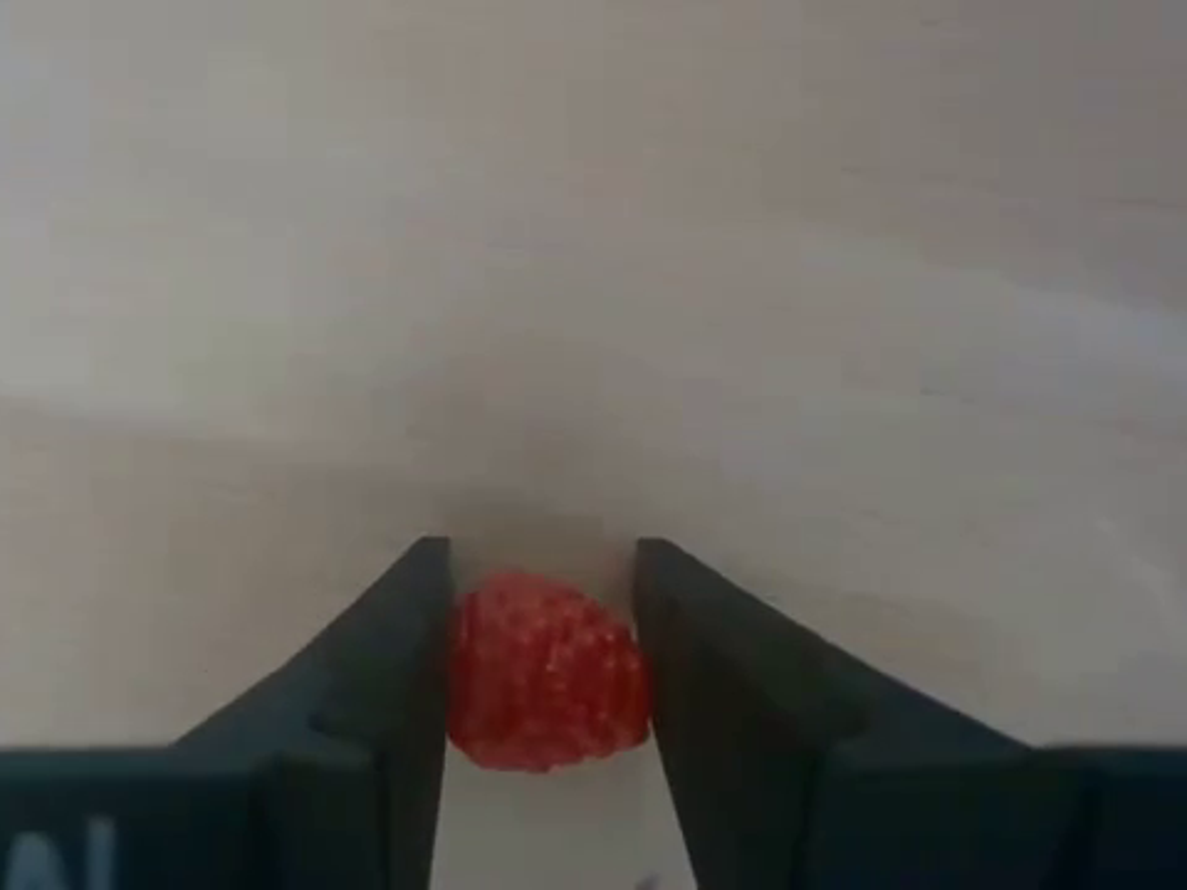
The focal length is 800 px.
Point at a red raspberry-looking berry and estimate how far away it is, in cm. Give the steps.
Pixel: (545, 673)
Endpoints: (548, 579), (548, 770)
Size in the image = 770 - 579 = 191 px
Real size ~ 2.3 cm
Distance = focal length * real size / size in the image = 800 * 2.3 / 191 = 9.6 cm
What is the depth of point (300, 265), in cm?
11.7
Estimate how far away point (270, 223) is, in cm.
11.7
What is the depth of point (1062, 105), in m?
0.116
